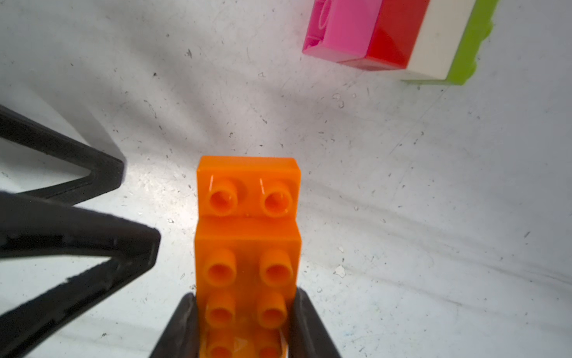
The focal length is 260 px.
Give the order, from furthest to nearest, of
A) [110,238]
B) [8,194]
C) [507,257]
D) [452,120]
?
1. [507,257]
2. [452,120]
3. [110,238]
4. [8,194]

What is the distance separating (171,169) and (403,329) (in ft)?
0.629

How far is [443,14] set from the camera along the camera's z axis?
4.56 inches

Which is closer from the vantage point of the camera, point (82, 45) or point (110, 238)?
point (110, 238)

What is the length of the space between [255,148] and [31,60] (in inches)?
4.72

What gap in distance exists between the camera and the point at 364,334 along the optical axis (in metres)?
0.204

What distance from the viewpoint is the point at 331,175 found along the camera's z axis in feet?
0.529

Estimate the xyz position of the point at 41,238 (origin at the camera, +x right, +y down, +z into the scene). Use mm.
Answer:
(-60, 14, 56)

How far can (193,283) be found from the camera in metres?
0.163

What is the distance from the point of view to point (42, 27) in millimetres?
104

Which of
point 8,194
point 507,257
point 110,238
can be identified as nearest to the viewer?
point 8,194

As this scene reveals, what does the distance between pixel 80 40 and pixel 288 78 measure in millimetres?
106

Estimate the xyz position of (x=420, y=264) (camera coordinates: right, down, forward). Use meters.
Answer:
(0.087, 0.052, 0.195)

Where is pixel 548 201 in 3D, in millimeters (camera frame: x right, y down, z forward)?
(167, 12, 200)

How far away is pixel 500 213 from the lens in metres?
0.195

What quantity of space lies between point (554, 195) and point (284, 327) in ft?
0.679

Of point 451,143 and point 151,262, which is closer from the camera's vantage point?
point 151,262

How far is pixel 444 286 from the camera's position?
0.205 metres

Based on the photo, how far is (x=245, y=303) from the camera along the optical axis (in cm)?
8.4

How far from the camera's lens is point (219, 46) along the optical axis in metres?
0.125

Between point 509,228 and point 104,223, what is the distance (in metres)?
0.237

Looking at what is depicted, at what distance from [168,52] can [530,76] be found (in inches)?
7.97

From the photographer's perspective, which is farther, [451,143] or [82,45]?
[451,143]
